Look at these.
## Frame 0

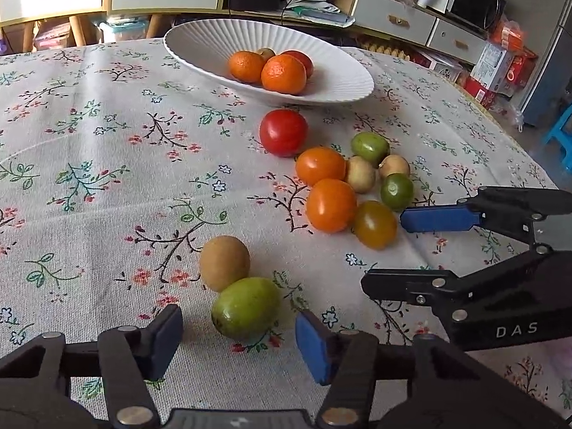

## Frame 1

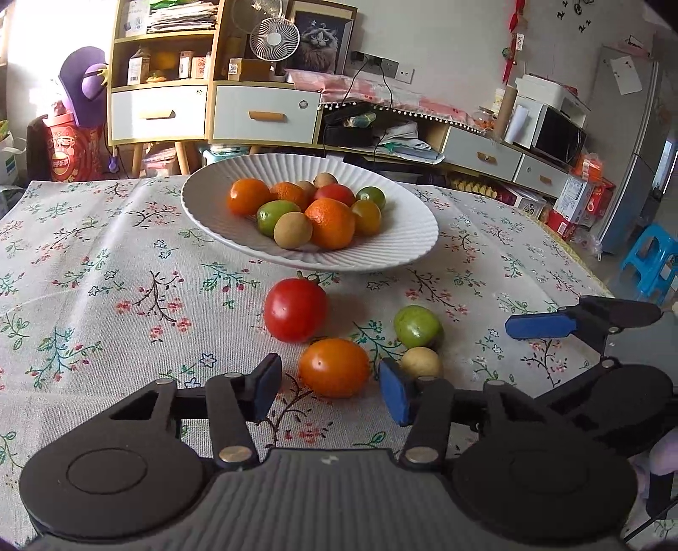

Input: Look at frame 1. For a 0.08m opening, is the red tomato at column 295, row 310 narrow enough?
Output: yes
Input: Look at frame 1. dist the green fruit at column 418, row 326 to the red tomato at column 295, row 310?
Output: ~0.070m
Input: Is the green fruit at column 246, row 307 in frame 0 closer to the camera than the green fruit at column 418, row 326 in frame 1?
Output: yes
